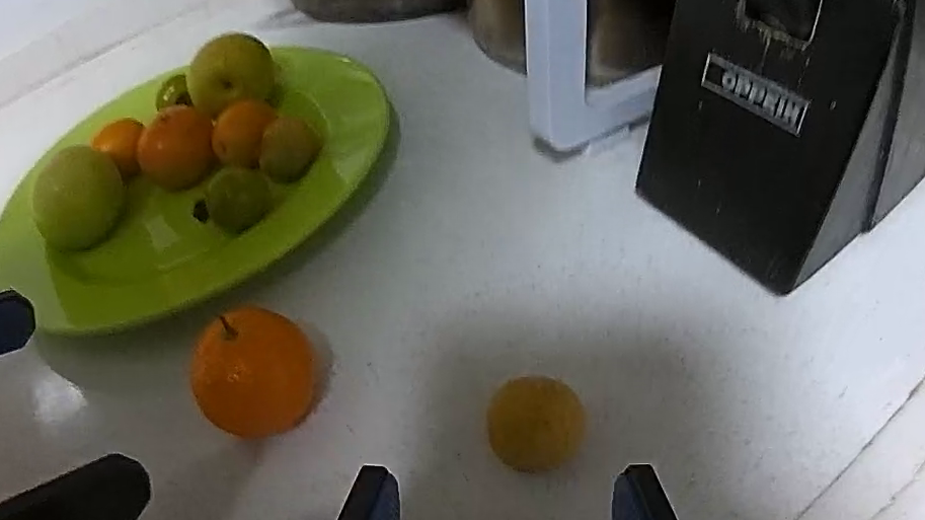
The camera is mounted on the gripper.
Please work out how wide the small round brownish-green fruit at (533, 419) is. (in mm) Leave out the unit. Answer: 27
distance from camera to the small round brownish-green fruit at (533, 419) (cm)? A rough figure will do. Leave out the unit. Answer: 17
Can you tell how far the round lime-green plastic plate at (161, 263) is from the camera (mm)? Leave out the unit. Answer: 241
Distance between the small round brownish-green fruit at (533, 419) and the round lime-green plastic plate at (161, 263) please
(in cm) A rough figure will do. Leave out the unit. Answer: 18
